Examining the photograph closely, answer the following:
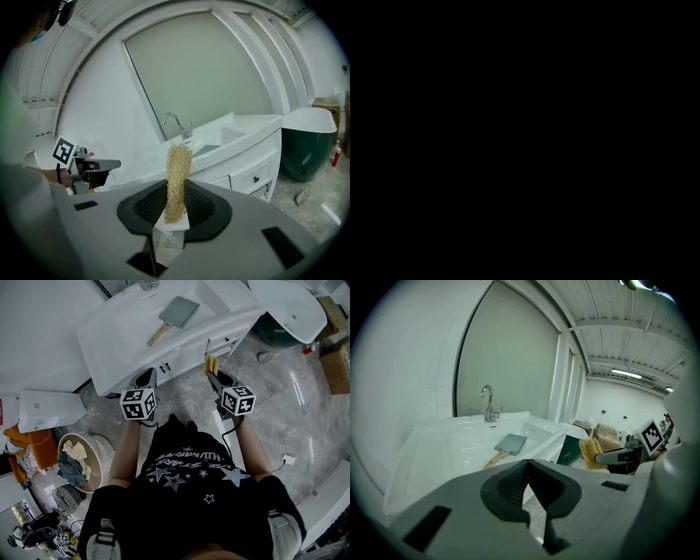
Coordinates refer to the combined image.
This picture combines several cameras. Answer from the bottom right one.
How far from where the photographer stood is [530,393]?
1.170 metres

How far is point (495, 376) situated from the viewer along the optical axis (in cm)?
72.9

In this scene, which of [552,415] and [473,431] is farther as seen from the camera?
[552,415]

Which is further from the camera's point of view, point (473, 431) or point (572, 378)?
point (572, 378)

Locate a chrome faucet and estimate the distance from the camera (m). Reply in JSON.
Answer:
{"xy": [489, 413], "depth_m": 0.574}

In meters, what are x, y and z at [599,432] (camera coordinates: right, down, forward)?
(1.794, 0.311, 1.577)

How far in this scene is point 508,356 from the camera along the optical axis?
0.751m

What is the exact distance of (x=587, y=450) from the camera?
0.634ft

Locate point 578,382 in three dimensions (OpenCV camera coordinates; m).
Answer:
(2.059, -1.446, 2.708)

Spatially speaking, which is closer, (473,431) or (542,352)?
(473,431)

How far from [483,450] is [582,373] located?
3.785m

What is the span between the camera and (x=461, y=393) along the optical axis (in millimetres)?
564

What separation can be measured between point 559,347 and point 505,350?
1.362 m

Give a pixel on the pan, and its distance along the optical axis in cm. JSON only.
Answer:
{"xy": [510, 444], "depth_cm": 59.1}

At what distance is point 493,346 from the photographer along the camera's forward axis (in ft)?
2.001

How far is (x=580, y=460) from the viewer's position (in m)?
1.463

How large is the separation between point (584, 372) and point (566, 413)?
2.234 meters

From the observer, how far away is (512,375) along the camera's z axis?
86.6 centimetres

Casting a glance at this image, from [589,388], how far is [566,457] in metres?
3.980
